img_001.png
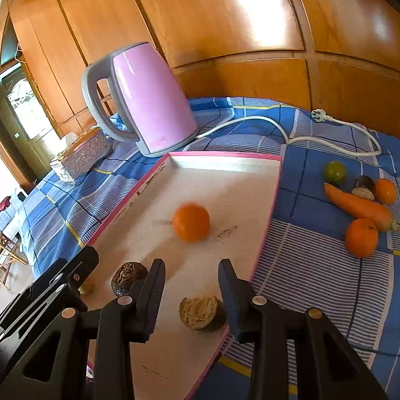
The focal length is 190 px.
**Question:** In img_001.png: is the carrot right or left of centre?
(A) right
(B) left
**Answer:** (A) right

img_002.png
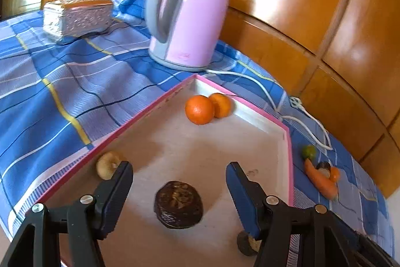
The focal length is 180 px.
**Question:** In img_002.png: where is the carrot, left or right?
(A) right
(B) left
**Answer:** (A) right

